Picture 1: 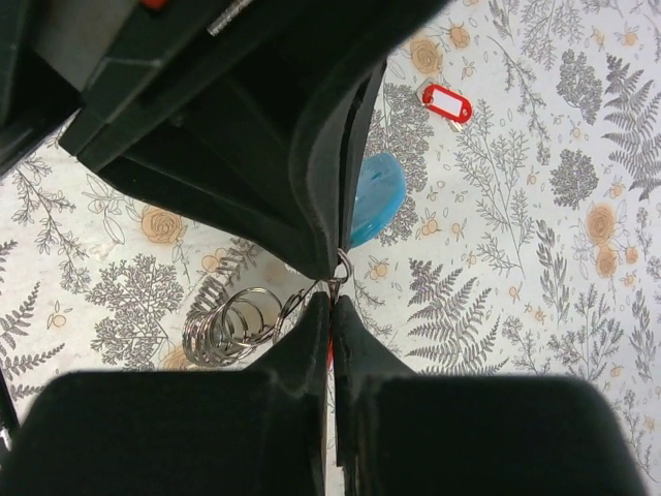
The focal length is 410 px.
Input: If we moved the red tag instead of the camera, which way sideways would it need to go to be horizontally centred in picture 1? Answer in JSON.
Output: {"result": "left"}
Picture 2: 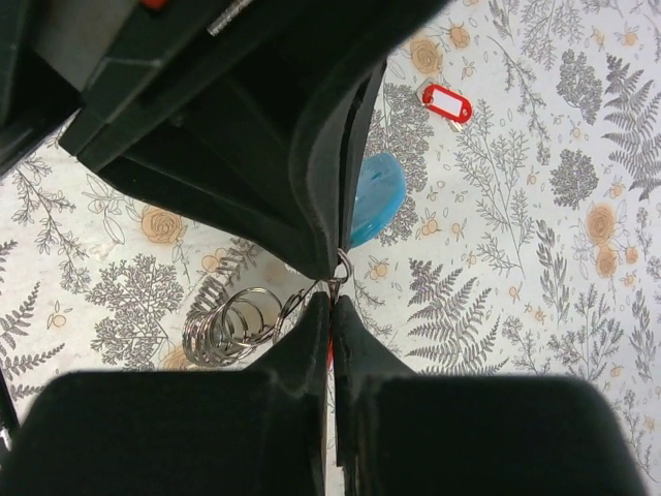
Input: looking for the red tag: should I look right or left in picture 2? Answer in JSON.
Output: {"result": "right"}
